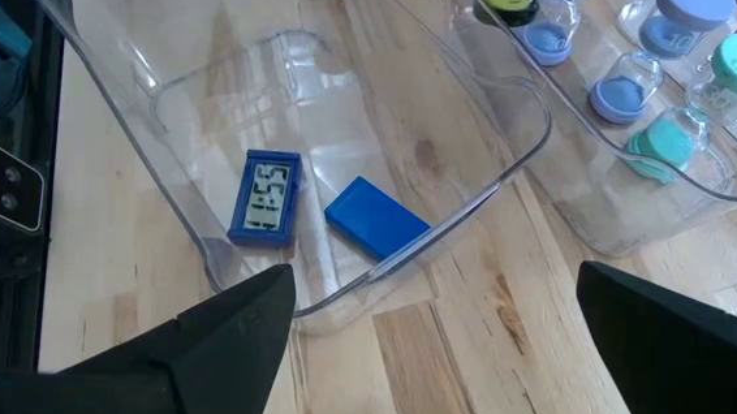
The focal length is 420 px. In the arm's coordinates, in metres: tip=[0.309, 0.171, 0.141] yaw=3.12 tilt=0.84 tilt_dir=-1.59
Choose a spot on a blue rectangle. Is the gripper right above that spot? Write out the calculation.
Blue rectangle: at (378, 219)
Where the gripper would land: (423, 359)
Gap right in the image ~ -0.028 m
Gap up in the image ~ 0.078 m
Image right, in the arm's axes = (cos(yaw), sin(yaw)) = (cos(3.12), sin(3.12)) = (-1.000, 0.022)
Image up, in the arm's axes = (-sin(yaw), cos(yaw)) = (-0.022, -1.000)
Move = gap right * image right + gap up * image up = -0.028 * (-1.000, 0.022) + 0.078 * (-0.022, -1.000) = (0.026, -0.079) m
New position = tip + move = (0.309, 0.171) + (0.026, -0.079) = (0.335, 0.092) m
Distance to move = sqrt(0.026**2 + (-0.079)**2) = 0.083 m
Lined up (within 0.02 m)? 0.083 >= 0.02, so no
